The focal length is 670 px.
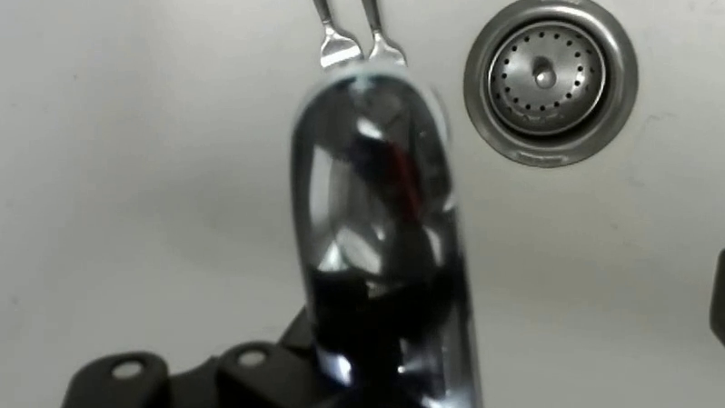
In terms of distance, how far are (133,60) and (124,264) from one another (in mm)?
134

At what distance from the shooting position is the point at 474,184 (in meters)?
0.452

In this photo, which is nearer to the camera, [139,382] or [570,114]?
[139,382]

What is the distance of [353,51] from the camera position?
438mm

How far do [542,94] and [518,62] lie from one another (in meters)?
0.027

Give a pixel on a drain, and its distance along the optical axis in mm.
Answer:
(548, 77), 436 mm

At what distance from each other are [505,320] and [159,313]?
0.235 meters

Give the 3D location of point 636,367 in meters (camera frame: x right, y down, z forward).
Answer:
(0.192, 0.115, 0.457)

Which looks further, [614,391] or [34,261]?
[614,391]

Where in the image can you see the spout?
[375,192]

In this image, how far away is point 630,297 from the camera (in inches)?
17.73

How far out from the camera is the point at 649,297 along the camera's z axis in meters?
0.448

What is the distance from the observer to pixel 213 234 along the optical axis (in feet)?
1.526

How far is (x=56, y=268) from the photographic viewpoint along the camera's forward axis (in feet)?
1.320

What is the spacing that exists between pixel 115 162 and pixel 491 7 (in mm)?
265

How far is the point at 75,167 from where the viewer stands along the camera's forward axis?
16.63 inches

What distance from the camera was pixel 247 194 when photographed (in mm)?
464

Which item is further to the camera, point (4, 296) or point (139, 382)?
point (4, 296)

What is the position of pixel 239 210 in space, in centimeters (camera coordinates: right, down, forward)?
(-8.4, 0.4, 46.5)
